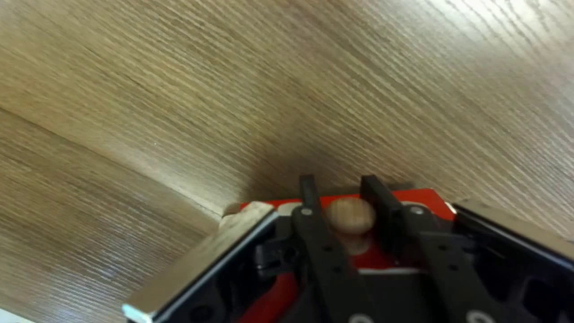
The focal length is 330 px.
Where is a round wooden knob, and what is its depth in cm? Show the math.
Pixel: (350, 213)
Opposite edges: (340, 198), (368, 246)
Span in pixels = sqrt((368 - 340)^2 + (246 - 198)^2) = 56 px
True span ≈ 2.6 cm
Depth = focal length * true span / span in pixels = 330 * 2.6 / 56 = 15.3 cm
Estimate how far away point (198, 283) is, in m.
0.092
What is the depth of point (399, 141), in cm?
19.4
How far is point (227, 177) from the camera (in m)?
0.204
